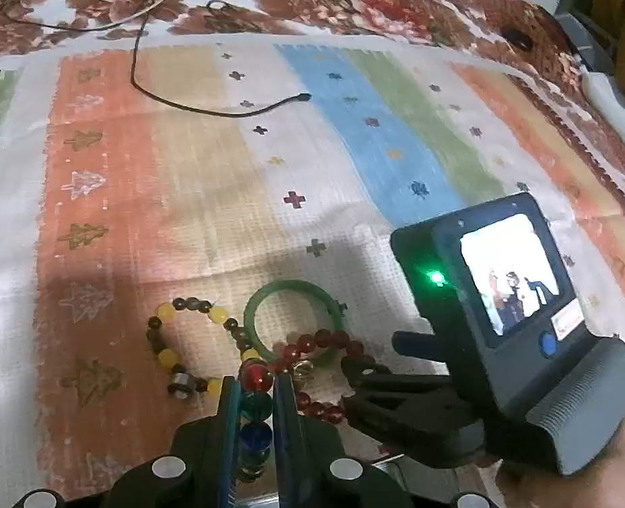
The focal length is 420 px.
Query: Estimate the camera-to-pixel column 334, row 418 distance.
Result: Approximately 26.5 cm.
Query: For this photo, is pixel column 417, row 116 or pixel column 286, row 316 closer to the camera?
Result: Pixel column 286, row 316.
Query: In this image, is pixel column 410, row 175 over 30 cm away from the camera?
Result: Yes.
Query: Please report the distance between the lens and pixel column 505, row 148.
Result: Approximately 55.5 cm.
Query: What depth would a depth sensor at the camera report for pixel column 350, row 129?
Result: Approximately 47.1 cm.
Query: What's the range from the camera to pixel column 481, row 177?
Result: Approximately 48.5 cm.
